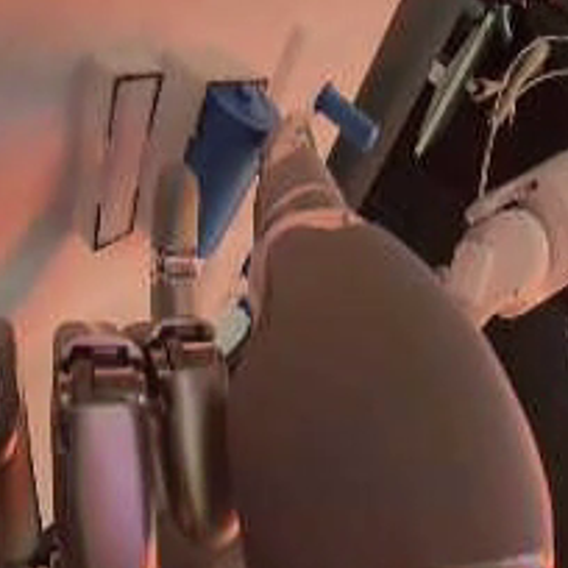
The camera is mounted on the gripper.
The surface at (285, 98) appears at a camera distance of 21.2 cm.
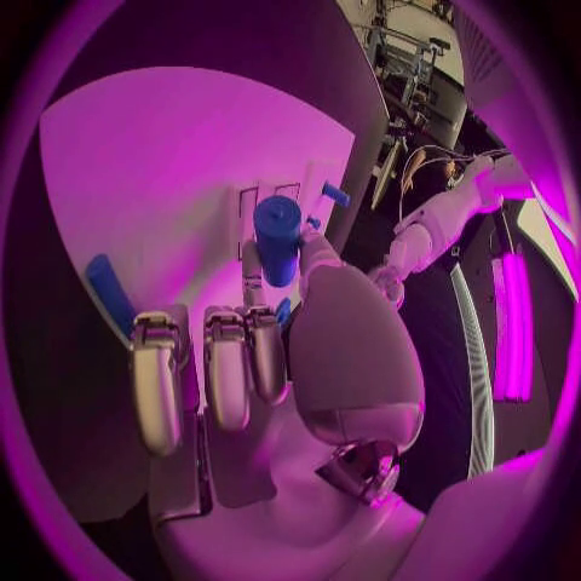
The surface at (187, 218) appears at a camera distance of 9.6 cm.
